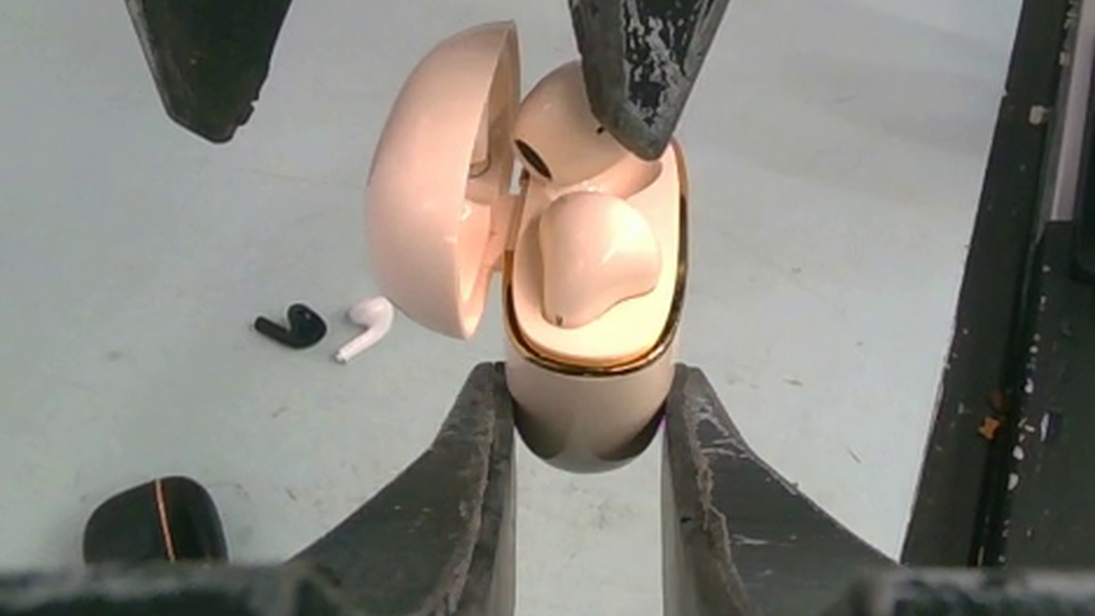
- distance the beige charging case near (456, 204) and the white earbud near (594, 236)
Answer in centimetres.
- 1.7 cm
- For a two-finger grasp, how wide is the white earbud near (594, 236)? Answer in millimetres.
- 14 mm
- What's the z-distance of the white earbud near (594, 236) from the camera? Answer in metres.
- 0.117 m
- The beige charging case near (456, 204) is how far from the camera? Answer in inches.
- 4.3 in
